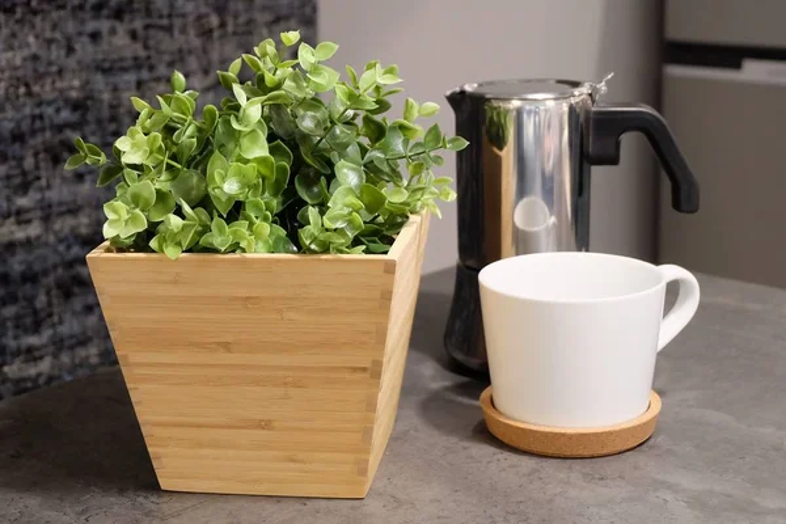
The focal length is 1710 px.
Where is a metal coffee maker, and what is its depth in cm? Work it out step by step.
Pixel: (536, 180)
Opposite edges: (444, 342), (609, 75)
Size in the image = √((609 − 444)² + (342 − 75)²) = 314 px
Actual size ≈ 17.8 cm
Depth = focal length × actual size ÷ size in the image = 1710 × 17.8 ÷ 314 = 96.9 cm
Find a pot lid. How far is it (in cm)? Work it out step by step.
Pixel: (532, 89)
Opposite edges: (464, 89), (604, 87)
Size in the image = √((604 − 464)² + (89 − 87)²) = 140 px
Actual size ≈ 8.0 cm
Depth = focal length × actual size ÷ size in the image = 1710 × 8.0 ÷ 140 = 97.7 cm
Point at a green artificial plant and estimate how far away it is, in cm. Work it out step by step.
Pixel: (274, 161)
Opposite edges: (66, 165), (463, 142)
Size in the image = √((463 − 66)² + (165 − 142)²) = 398 px
Actual size ≈ 19.4 cm
Depth = focal length × actual size ÷ size in the image = 1710 × 19.4 ÷ 398 = 83.4 cm
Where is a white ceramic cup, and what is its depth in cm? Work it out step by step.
Pixel: (579, 336)
Opposite edges: (490, 359), (697, 299)
Size in the image = √((697 − 490)² + (359 − 299)²) = 216 px
Actual size ≈ 11.0 cm
Depth = focal length × actual size ÷ size in the image = 1710 × 11.0 ÷ 216 = 87.1 cm
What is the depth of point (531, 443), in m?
0.874
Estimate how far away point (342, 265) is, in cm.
79.6
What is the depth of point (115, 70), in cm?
109.6
